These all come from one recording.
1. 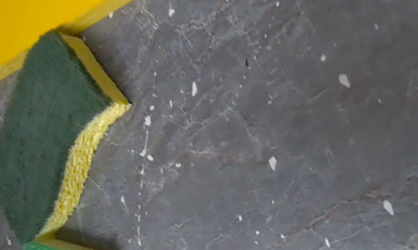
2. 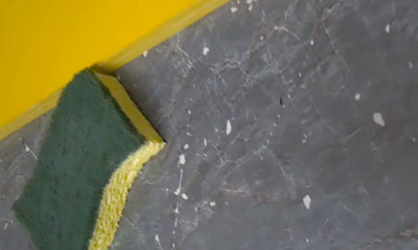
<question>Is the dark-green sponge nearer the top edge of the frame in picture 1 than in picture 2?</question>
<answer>Yes.</answer>
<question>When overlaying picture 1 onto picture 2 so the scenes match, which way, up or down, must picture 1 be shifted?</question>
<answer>Down.</answer>
